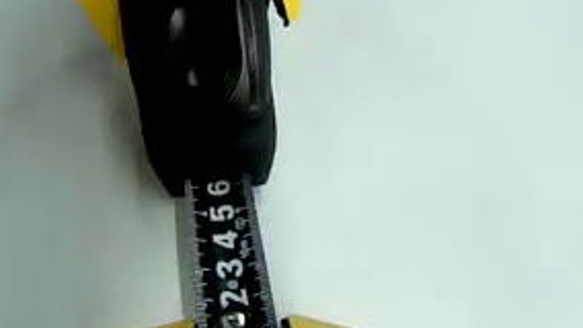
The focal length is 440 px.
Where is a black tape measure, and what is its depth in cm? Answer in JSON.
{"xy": [237, 318], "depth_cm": 11.5}
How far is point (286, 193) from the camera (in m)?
0.161
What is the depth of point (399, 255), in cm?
14.3
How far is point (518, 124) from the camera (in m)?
0.178
